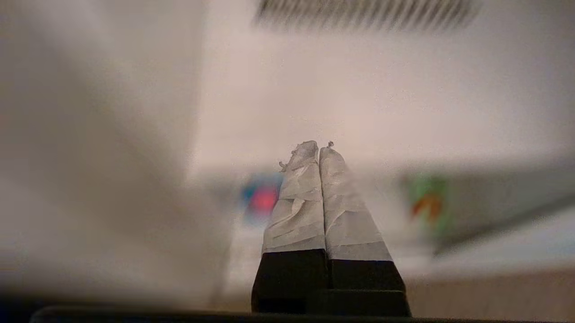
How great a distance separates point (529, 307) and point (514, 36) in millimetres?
750

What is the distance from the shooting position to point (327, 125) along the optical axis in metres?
0.450

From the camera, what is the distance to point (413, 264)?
801 mm

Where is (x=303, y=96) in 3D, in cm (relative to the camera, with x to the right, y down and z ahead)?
(2.6, -11.3, 47.5)

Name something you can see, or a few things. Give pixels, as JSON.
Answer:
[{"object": "bear", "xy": [263, 199]}]

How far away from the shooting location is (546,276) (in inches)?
33.71

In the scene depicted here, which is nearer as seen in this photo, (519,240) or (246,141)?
(246,141)

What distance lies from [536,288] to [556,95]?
66.5 cm

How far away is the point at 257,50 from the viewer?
52.1 centimetres

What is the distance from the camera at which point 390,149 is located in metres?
0.434

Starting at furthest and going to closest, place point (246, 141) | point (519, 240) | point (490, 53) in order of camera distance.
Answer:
point (519, 240), point (490, 53), point (246, 141)

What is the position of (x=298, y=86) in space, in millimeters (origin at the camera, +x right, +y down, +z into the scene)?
(19, -131, 484)

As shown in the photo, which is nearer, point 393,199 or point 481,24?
point 481,24

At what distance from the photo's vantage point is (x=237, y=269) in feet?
2.545

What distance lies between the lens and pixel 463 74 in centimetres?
50.8

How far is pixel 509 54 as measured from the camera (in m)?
0.518

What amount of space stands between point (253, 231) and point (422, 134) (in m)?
0.538

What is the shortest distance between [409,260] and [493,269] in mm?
289
